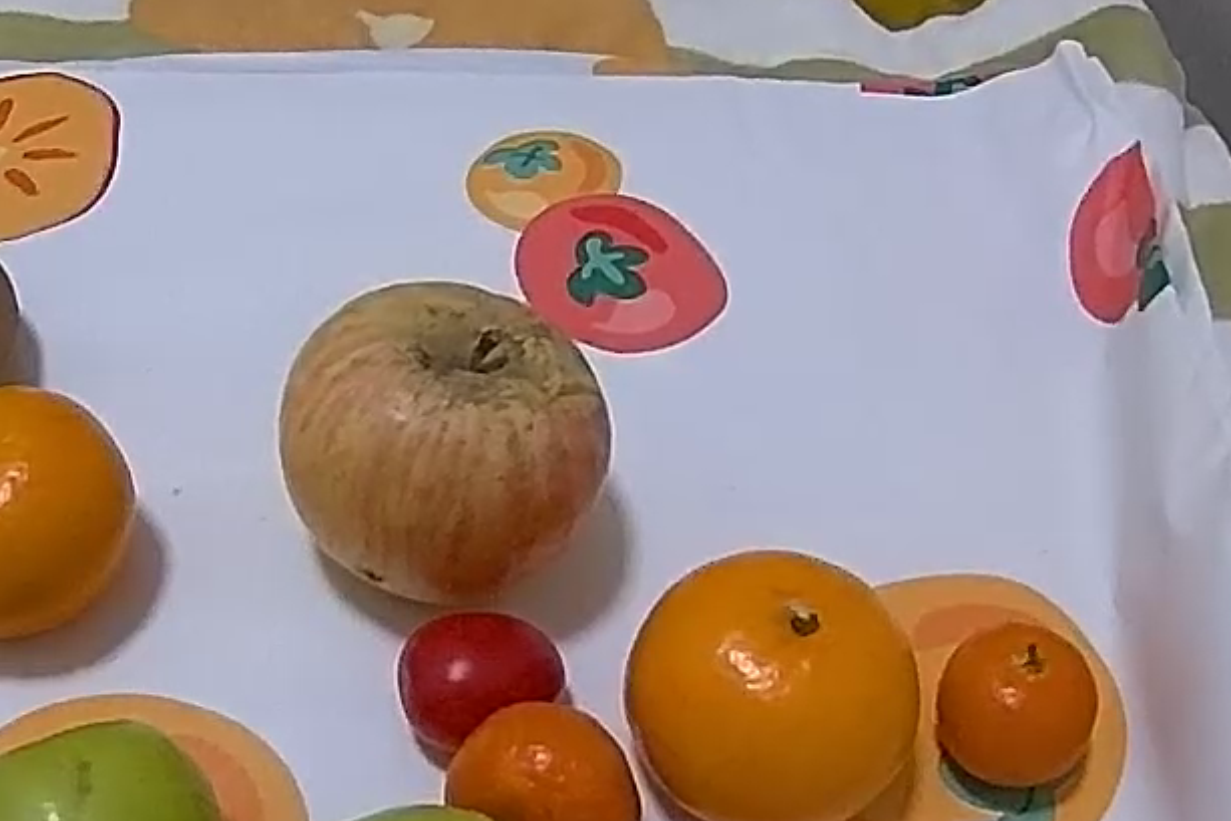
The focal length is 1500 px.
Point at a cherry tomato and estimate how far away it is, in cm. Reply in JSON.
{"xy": [478, 673], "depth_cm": 31.5}
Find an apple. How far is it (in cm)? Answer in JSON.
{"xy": [442, 436], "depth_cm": 30.6}
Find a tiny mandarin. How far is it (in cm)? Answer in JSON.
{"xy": [1015, 703], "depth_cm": 30.7}
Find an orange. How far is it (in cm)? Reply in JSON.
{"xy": [7, 512], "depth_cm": 31.8}
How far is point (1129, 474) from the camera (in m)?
0.360
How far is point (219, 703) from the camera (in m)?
0.335
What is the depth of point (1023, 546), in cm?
36.5
